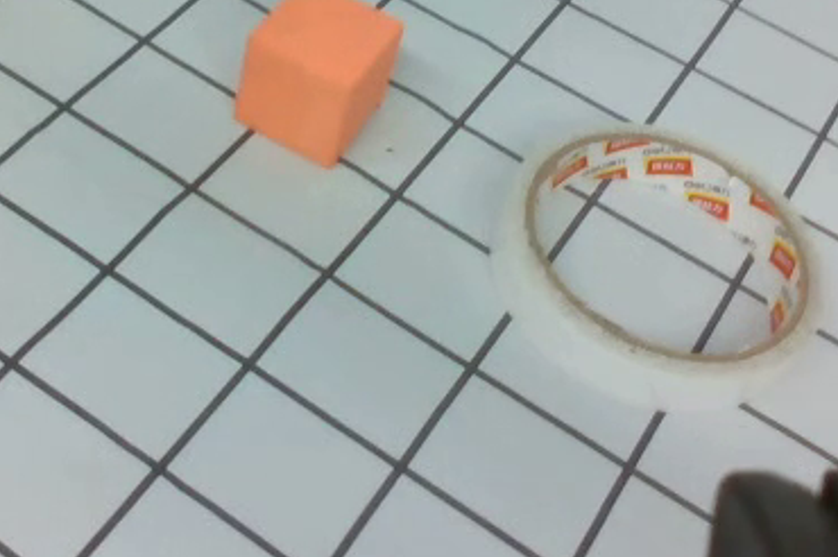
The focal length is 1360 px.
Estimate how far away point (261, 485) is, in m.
0.35
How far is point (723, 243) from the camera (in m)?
0.43
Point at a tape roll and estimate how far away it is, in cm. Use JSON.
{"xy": [657, 268], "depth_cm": 42.0}
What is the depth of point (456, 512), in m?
0.36
